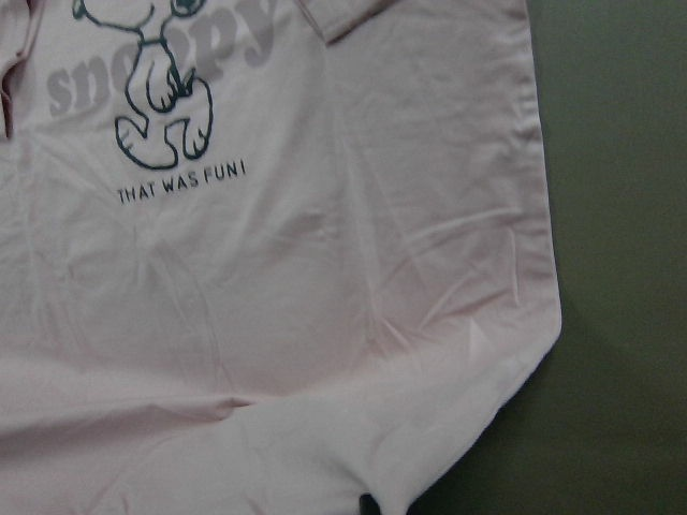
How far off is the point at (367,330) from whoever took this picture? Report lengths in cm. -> 32.6cm
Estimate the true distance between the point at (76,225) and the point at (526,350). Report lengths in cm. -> 34.3cm
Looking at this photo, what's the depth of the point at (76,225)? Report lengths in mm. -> 392mm
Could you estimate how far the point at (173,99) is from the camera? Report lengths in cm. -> 34.9cm
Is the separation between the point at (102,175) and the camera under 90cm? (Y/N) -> Y
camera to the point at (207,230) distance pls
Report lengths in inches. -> 13.8in
